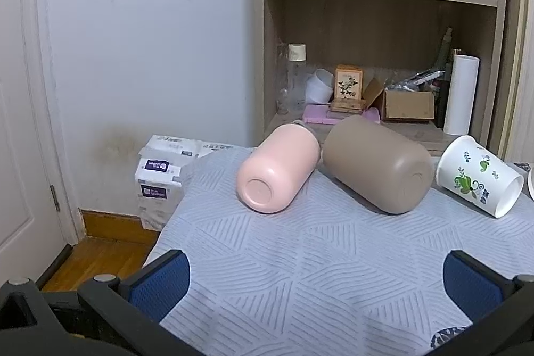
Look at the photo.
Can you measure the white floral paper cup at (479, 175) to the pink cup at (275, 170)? A straight line from the white floral paper cup at (479, 175) to the pink cup at (275, 170) would be 8.1 in long.
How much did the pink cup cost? The photo doesn't show what the pink cup cost, so I can't tell.
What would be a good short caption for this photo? Cups lying on a cloth-covered table
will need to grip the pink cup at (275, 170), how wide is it The pink cup at (275, 170) is roughly 2.4 in across.
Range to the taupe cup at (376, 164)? From where the picture was taken, the taupe cup at (376, 164) is about 14.8 in away.
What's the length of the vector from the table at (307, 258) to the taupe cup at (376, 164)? Measured in 3D, the distance from the table at (307, 258) to the taupe cup at (376, 164) is 4.5 in.
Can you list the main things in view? Cups, patterned cloth, gripper fingers, shelf, cardboard box, white roll, bottle, white packages, door
